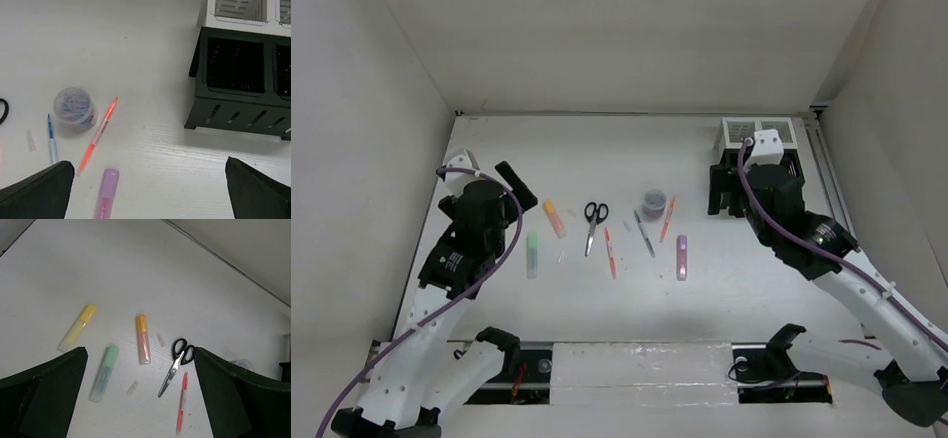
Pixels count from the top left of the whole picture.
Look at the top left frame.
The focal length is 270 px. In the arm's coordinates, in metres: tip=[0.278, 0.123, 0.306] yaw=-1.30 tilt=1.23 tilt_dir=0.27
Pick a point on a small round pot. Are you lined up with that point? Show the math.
Small round pot: at (74, 108)
Going straight down, the gripper lands at: (151, 207)
Error right in the picture ≈ -0.119 m
Error up in the picture ≈ 0.143 m
Picture right, in the arm's axes = (cos(yaw), sin(yaw)) = (cos(-1.30), sin(-1.30)) = (0.267, -0.964)
Picture up, in the arm's axes = (-sin(yaw), cos(yaw)) = (0.964, 0.267)
Move = error right · picture right + error up · picture up = -0.119 · (0.267, -0.964) + 0.143 · (0.964, 0.267) = (0.106, 0.153) m
New position = tip + move = (0.278, 0.123) + (0.106, 0.153) = (0.384, 0.276) m
Distance to move = √(0.106² + 0.153²) = 0.186 m
Lined up (within 0.02 m)? 0.186 ≥ 0.02, so no
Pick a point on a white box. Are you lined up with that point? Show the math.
White box: at (271, 0)
Going straight down, the gripper lands at: (151, 207)
Error right in the picture ≈ 0.172 m
Error up in the picture ≈ 0.271 m
Picture right, in the arm's axes = (cos(yaw), sin(yaw)) = (cos(-1.30), sin(-1.30)) = (0.267, -0.964)
Picture up, in the arm's axes = (-sin(yaw), cos(yaw)) = (0.964, 0.267)
Move = error right · picture right + error up · picture up = 0.172 · (0.267, -0.964) + 0.271 · (0.964, 0.267) = (0.307, -0.093) m
New position = tip + move = (0.278, 0.123) + (0.307, -0.093) = (0.585, 0.030) m
Distance to move = √(0.307² + (-0.093)²) = 0.321 m
Lined up (within 0.02 m)? 0.321 ≥ 0.02, so no
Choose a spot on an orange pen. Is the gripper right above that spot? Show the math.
Orange pen: at (97, 135)
Going straight down, the gripper lands at: (151, 207)
Error right in the picture ≈ -0.089 m
Error up in the picture ≈ 0.113 m
Picture right, in the arm's axes = (cos(yaw), sin(yaw)) = (cos(-1.30), sin(-1.30)) = (0.267, -0.964)
Picture up, in the arm's axes = (-sin(yaw), cos(yaw)) = (0.964, 0.267)
Move = error right · picture right + error up · picture up = -0.089 · (0.267, -0.964) + 0.113 · (0.964, 0.267) = (0.085, 0.116) m
New position = tip + move = (0.278, 0.123) + (0.085, 0.116) = (0.363, 0.239) m
Distance to move = √(0.085² + 0.116²) = 0.144 m
Lined up (within 0.02 m)? 0.144 ≥ 0.02, so no
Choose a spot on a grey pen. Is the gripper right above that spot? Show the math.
Grey pen: at (52, 139)
Going straight down, the gripper lands at: (151, 207)
Error right in the picture ≈ -0.162 m
Error up in the picture ≈ 0.106 m
Picture right, in the arm's axes = (cos(yaw), sin(yaw)) = (cos(-1.30), sin(-1.30)) = (0.267, -0.964)
Picture up, in the arm's axes = (-sin(yaw), cos(yaw)) = (0.964, 0.267)
Move = error right · picture right + error up · picture up = -0.162 · (0.267, -0.964) + 0.106 · (0.964, 0.267) = (0.059, 0.184) m
New position = tip + move = (0.278, 0.123) + (0.059, 0.184) = (0.337, 0.307) m
Distance to move = √(0.059² + 0.184²) = 0.193 m
Lined up (within 0.02 m)? 0.193 ≥ 0.02, so no
